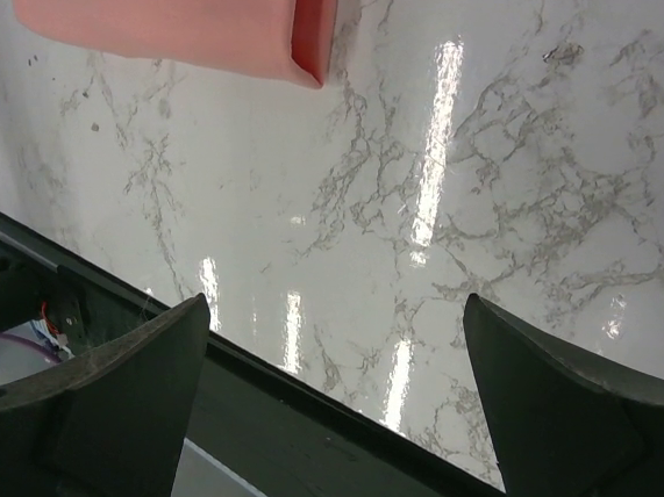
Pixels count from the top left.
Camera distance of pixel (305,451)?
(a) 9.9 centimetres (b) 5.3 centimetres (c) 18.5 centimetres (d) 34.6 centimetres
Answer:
d
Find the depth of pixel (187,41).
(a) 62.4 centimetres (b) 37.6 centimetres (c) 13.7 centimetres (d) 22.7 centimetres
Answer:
d
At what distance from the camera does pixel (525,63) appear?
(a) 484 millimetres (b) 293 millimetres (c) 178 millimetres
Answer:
c
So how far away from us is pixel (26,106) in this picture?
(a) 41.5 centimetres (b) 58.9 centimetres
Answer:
a
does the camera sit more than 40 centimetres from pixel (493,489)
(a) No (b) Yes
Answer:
a
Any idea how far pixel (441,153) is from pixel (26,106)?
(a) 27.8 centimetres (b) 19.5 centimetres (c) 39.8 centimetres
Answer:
c
